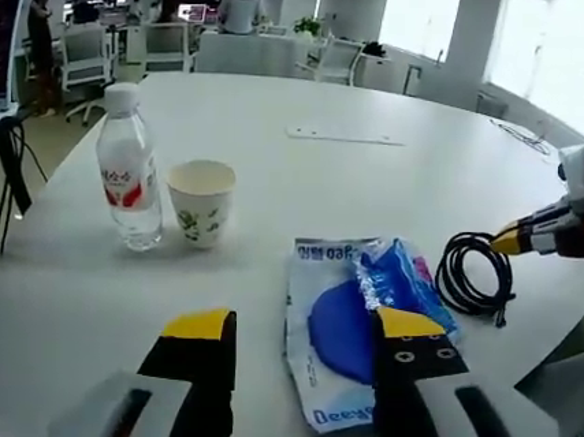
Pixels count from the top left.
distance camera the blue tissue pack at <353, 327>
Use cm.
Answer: It's roughly 24.0 centimetres from the lens.
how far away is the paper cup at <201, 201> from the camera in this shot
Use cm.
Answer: Somewhere near 26.3 centimetres.
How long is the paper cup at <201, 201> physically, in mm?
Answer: Best guess, 88 millimetres.
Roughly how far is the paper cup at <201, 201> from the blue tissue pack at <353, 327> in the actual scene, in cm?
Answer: approx 18.4 centimetres
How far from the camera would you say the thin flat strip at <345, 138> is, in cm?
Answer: Looks like 65.6 centimetres.
